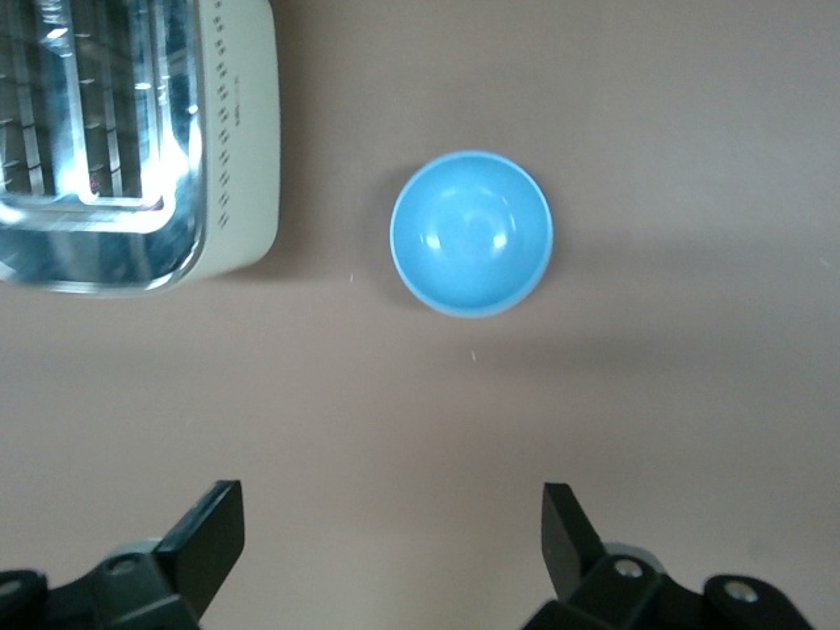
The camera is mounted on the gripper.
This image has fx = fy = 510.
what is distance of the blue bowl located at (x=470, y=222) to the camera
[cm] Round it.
46
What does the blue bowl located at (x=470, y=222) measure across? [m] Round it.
0.14
